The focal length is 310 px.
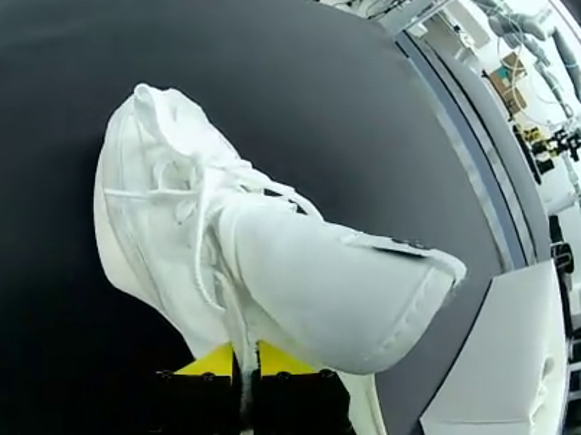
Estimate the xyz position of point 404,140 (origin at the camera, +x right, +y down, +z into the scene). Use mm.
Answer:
(189, -125, 465)

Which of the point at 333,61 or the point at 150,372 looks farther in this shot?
the point at 333,61

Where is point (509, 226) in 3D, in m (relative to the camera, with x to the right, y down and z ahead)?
(0.755, 0.024, 0.843)

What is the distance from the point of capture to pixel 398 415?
261mm

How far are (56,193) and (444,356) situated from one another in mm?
452

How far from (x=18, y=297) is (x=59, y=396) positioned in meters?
0.068

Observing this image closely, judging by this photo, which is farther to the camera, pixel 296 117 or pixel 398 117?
pixel 398 117

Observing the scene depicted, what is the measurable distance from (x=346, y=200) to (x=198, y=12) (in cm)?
30.1

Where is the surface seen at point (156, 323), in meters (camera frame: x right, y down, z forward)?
(-0.085, 0.069, 0.175)

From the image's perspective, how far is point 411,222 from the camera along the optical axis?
1.260ft

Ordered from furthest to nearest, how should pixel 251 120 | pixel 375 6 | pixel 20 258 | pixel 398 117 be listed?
pixel 375 6, pixel 398 117, pixel 251 120, pixel 20 258

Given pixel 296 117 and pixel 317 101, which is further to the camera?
pixel 317 101

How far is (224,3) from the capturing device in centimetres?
35.3

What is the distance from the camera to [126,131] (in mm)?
144

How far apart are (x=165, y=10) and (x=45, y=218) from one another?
0.939 ft

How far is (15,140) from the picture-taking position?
0.152 meters

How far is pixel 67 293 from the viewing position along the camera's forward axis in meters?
0.148

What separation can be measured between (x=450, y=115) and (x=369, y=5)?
147.4 cm

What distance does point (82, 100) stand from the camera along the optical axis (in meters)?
0.194

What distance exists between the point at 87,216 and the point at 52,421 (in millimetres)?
141

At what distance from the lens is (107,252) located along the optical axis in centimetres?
15.5

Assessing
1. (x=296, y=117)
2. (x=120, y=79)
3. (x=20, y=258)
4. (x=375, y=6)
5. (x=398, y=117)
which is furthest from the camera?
(x=375, y=6)

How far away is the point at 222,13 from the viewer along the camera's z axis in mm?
340
